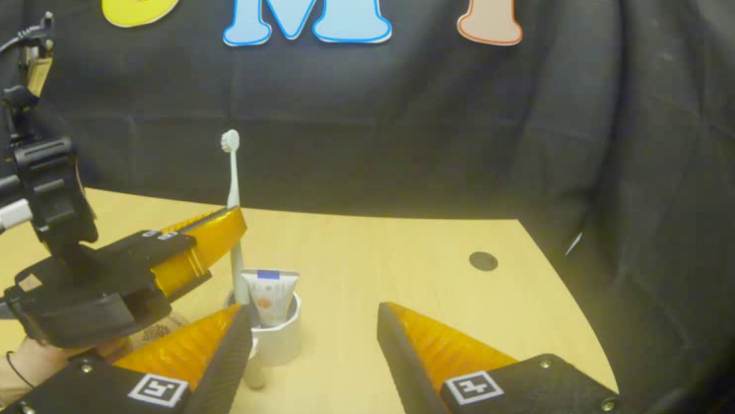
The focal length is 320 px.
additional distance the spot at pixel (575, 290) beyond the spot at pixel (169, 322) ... 12.9 in
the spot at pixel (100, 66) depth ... 19.9 in
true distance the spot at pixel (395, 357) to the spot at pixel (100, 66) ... 35.8 in
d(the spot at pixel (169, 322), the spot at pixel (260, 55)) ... 22.2 in
